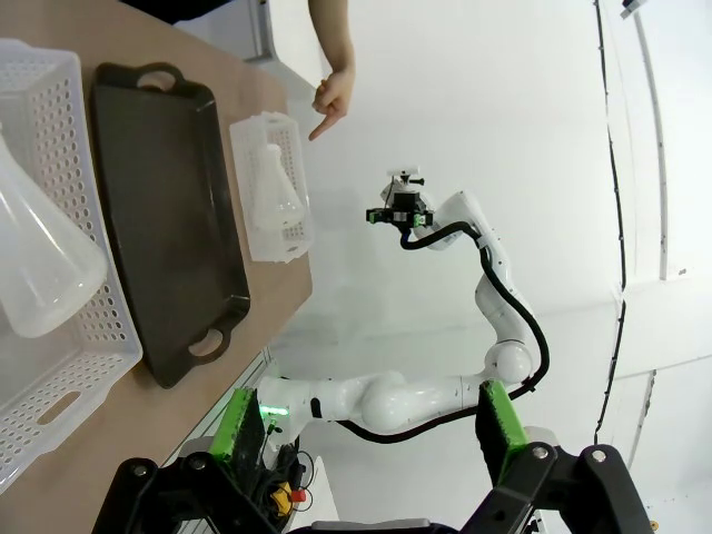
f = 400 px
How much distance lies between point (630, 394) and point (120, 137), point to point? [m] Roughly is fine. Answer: 2.2 m.
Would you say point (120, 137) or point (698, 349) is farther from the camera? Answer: Point (698, 349).
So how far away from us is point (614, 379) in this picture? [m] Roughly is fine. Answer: 1.6 m.
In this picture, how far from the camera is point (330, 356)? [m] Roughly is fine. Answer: 1.8 m.
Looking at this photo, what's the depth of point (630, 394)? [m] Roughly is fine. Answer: 1.6 m.
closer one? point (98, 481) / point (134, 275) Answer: Point (98, 481).
